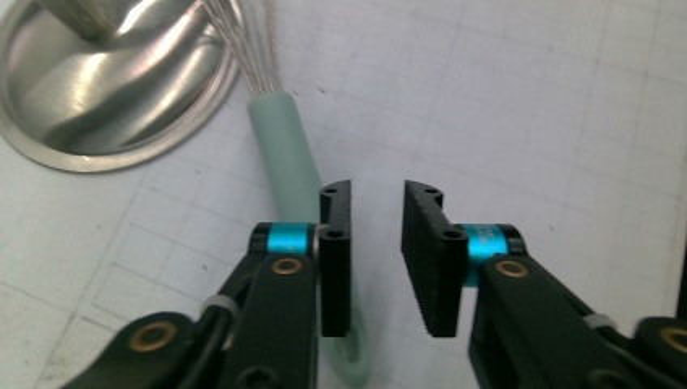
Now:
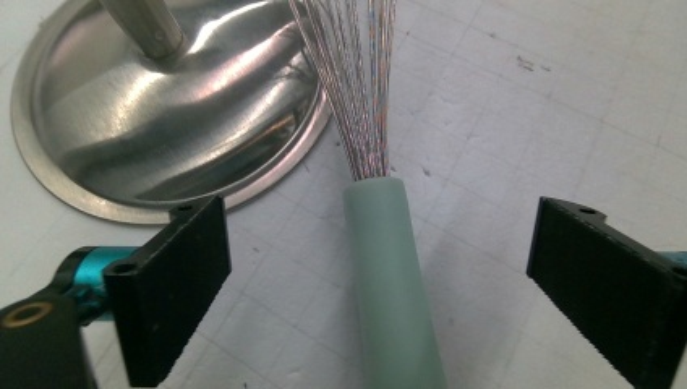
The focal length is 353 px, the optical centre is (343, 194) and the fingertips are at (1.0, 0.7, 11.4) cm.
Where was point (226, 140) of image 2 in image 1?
[164, 98]
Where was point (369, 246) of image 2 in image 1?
[268, 143]
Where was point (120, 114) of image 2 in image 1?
[81, 94]
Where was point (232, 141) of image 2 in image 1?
[169, 99]
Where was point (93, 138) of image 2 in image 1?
[64, 115]
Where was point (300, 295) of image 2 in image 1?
[235, 198]
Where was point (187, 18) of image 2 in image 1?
[113, 7]
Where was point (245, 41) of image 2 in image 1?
[165, 19]
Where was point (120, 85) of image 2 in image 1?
[74, 73]
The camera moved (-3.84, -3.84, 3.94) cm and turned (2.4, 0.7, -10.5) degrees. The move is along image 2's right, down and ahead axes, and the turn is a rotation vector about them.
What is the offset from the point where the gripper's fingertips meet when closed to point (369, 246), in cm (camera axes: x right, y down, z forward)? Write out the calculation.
In image 1: (268, 143)
Lens distortion: small
Corrected for the turn = (268, 143) rotated by (-2.4, -0.7, 10.5) degrees = (273, 145)
Parallax in y = 145 - 246 = -101 px
Pixels from centre = 145 - 194 = -49 px
Depth = (focal length × move down - pixels from centre × move ahead) / parallax = (353 × (-3.84) - (-49) × 3.94) / (-101) = (-1355.52 - (-193.06)) / (-101) = -1162.46 / (-101) = 11.5 cm
Right of the camera = (x - centre x) × depth / focal length = (369 - 343) × 11.5 / 353 = 0.8 cm
Down from the camera = (y - centre y) × depth / focal length = (246 - 194) × 11.5 / 353 = 1.7 cm
Offset = (right, down, depth) - fingertips = (0.8, 1.7, 11.5) - (1.0, 0.7, 11.4) = (-0.2, 1.0, 0.1) cm
Would closing now pinch that exact spot? yes
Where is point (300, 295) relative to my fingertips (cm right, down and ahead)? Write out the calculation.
In image 1: (235, 198)
Lens distortion: small
Corrected for the turn = (235, 198) rotated by (-2.4, -0.7, 10.5) degrees = (230, 193)
Parallax in y = 193 - 295 = -102 px
Pixels from centre = 193 - 194 = -1 px
Depth = (focal length × move down - pixels from centre × move ahead) / parallax = (353 × (-3.84) - (-1) × 3.94) / (-102) = (-1355.52 - (-3.94)) / (-102) = -1351.58 / (-102) = 13.3 cm
Right of the camera = (x - centre x) × depth / focal length = (300 - 343) × 13.3 / 353 = -1.6 cm
Down from the camera = (y - centre y) × depth / focal length = (295 - 194) × 13.3 / 353 = 3.8 cm
Offset = (right, down, depth) - fingertips = (-1.6, 3.8, 13.3) - (1.0, 0.7, 11.4) = (-2.6, 3.1, 1.9) cm
Would closing now pinch that exact spot? no
